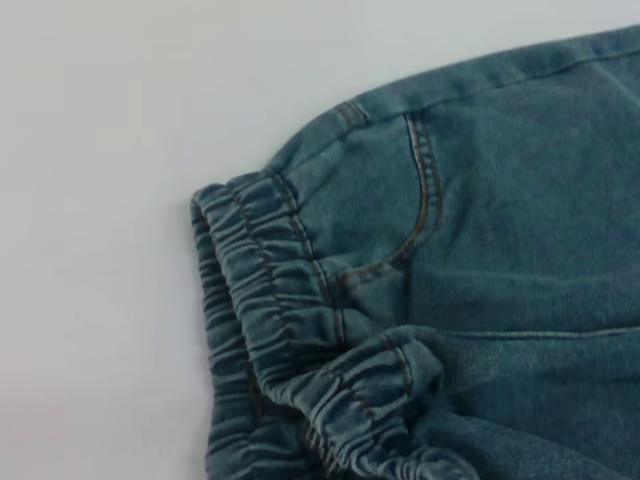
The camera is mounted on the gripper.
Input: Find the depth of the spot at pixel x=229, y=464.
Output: 25 centimetres.
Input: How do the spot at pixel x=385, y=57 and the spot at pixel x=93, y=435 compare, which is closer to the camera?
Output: The spot at pixel x=93, y=435.
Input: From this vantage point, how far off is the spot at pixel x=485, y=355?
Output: 26 centimetres.
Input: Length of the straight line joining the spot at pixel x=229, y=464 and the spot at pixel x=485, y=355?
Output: 12 centimetres.
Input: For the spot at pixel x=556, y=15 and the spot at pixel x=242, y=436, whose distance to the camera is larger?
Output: The spot at pixel x=556, y=15.
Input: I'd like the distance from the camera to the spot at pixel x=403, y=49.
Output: 36 centimetres.
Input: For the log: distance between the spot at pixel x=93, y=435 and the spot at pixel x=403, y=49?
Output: 26 centimetres.
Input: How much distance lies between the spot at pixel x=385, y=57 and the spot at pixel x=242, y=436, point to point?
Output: 22 centimetres.
